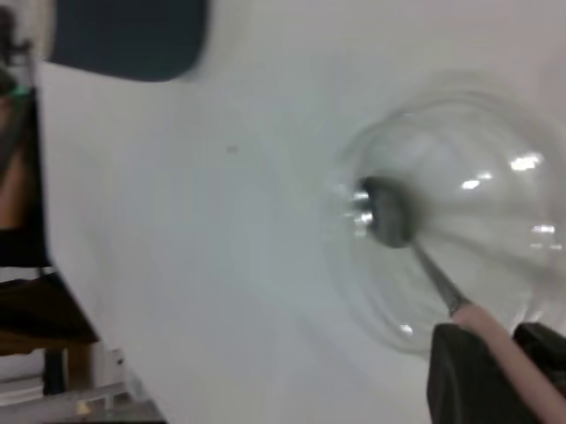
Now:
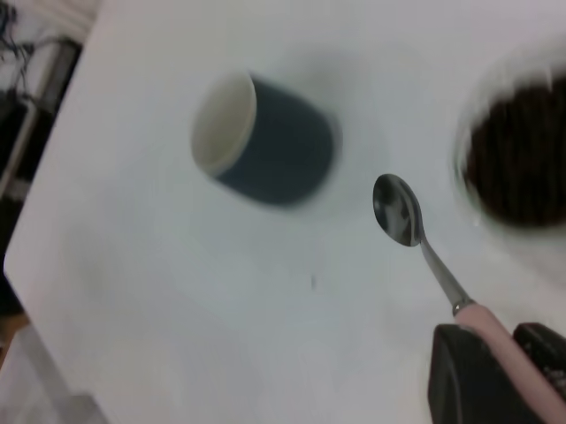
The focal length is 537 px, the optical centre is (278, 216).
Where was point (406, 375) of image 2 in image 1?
[331, 222]
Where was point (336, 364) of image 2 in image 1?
[267, 239]
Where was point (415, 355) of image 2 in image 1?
[334, 191]
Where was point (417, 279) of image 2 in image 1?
[314, 85]
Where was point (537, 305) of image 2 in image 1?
[453, 37]
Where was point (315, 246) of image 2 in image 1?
[218, 102]
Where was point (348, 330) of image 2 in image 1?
[267, 192]
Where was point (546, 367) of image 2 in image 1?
on the gripper
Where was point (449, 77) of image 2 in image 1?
out of view
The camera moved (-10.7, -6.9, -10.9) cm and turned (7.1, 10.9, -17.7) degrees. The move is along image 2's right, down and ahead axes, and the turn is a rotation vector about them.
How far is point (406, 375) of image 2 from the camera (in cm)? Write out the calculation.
In image 1: (331, 222)
Lens distortion: small
Without the rotation = (331, 222) rotated by (-7.1, -10.9, 17.7) degrees = (215, 288)
Disparity in x = 215 - 406 = -191 px
Pixels from centre = 215 - 278 = -63 px
Depth = (focal length * move right - pixels from centre * move ahead) / disparity = (537 * (-10.7) - (-63) * (-10.9)) / (-191) = (-5745.9 - 686.7) / (-191) = -6432.6 / (-191) = 33.7 cm
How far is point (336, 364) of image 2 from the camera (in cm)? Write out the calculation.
In image 1: (267, 239)
Lens distortion: small
Without the rotation = (267, 239) rotated by (-7.1, -10.9, 17.7) degrees = (147, 286)
Disparity in x = 147 - 336 = -189 px
Pixels from centre = 147 - 278 = -131 px
Depth = (focal length * move right - pixels from centre * move ahead) / disparity = (537 * (-10.7) - (-131) * (-10.9)) / (-189) = (-5745.9 - 1427.9) / (-189) = -7173.8 / (-189) = 38.0 cm
